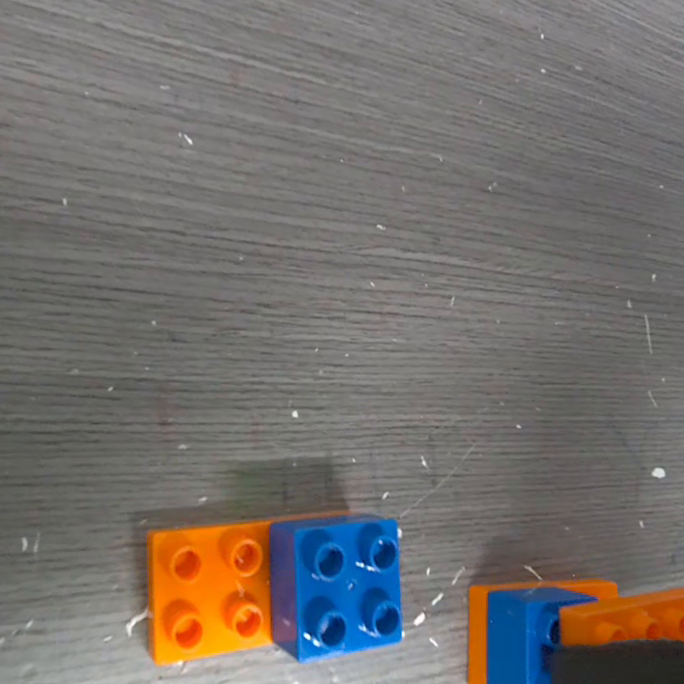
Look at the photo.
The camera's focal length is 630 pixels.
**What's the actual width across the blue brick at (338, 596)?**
35 millimeters

